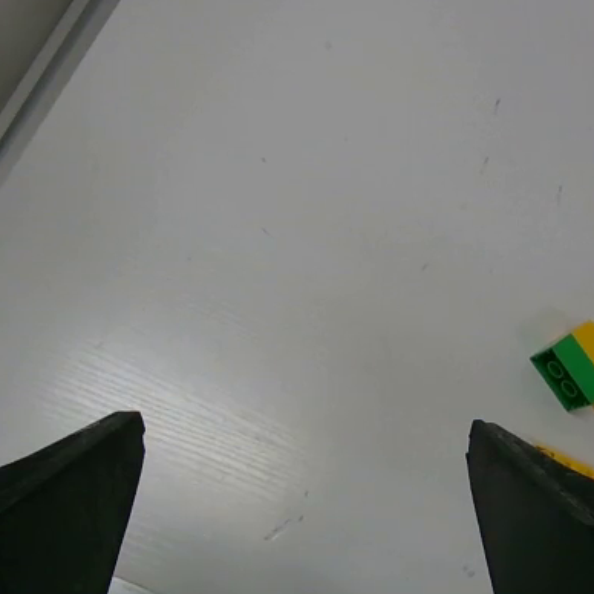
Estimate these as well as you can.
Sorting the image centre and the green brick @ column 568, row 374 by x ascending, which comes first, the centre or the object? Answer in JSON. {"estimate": "the centre"}
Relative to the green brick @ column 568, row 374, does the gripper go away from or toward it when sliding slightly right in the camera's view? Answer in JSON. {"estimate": "toward"}
